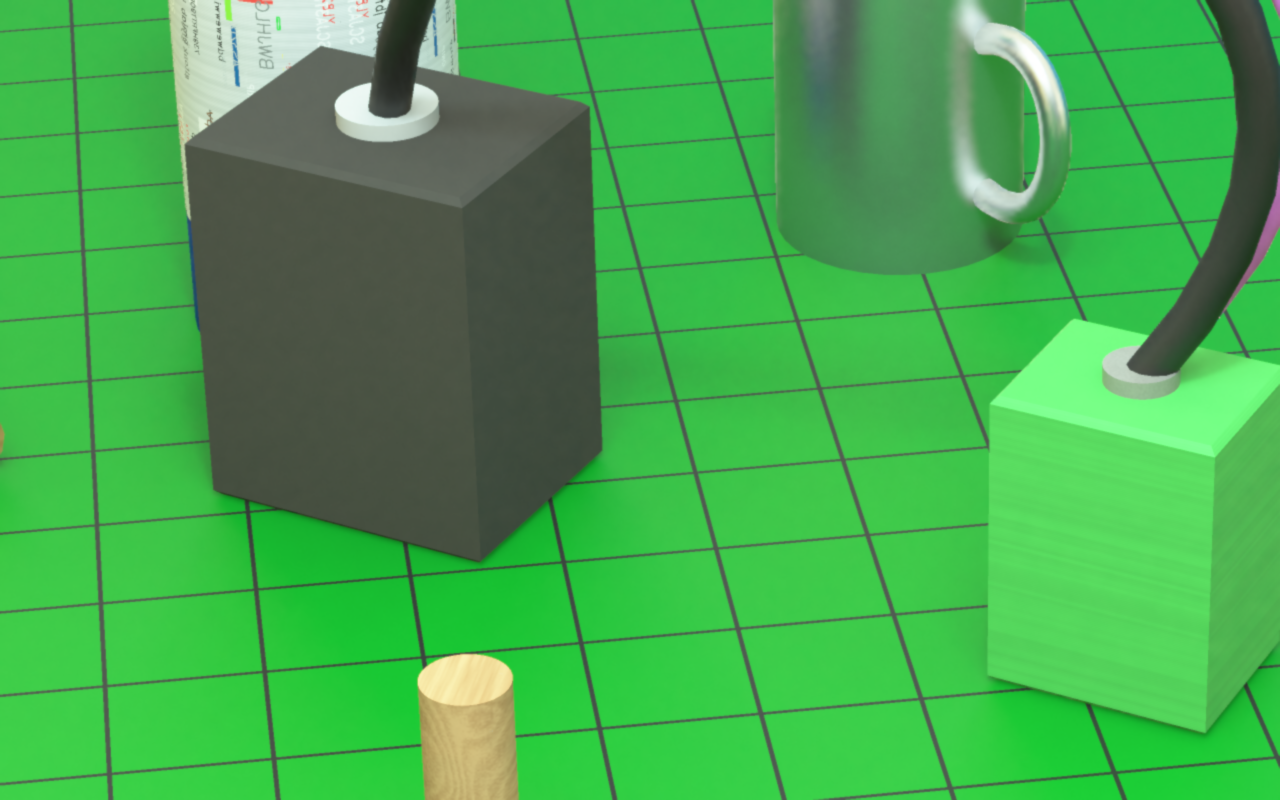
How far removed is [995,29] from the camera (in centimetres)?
149.3

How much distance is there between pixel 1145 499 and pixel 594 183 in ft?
1.23

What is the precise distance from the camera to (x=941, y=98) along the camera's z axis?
4.932 ft

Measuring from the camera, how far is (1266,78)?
1217mm

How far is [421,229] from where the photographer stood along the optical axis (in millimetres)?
1335

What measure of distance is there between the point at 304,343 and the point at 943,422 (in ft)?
0.67

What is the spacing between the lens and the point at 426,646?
1.34 metres

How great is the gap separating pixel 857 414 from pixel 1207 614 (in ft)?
0.68

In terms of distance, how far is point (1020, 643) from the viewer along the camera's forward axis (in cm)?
130.8

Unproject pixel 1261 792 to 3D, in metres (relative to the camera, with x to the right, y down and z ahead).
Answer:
(0.165, 0.105, 1.269)

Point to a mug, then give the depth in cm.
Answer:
(910, 131), 150.7 cm

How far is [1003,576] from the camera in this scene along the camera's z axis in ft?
4.27

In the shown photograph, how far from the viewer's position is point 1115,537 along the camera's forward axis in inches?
50.25

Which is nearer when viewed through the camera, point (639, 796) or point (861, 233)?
point (639, 796)

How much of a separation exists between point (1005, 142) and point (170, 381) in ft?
0.91

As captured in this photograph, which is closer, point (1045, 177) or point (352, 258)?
point (352, 258)

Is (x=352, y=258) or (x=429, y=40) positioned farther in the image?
(x=429, y=40)

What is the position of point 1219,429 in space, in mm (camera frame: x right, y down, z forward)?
(153, 8, 1258)
